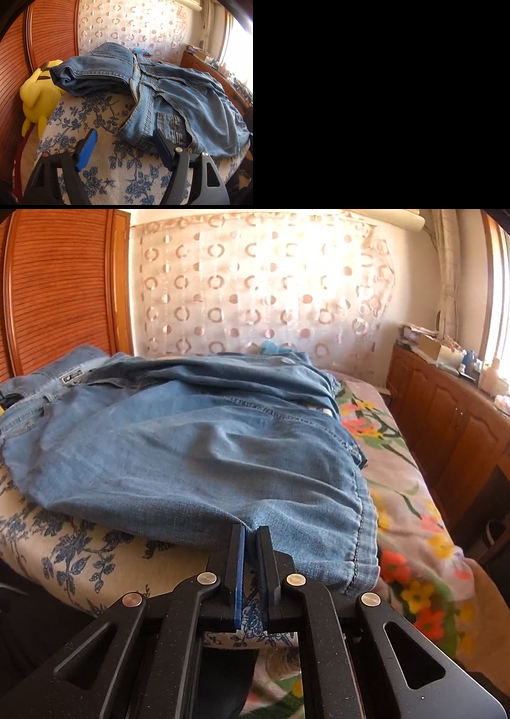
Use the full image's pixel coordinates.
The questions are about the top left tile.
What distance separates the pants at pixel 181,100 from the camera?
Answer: 18.3 centimeters
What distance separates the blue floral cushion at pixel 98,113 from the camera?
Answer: 16.3 centimeters
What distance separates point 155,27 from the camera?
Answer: 142.5 centimeters
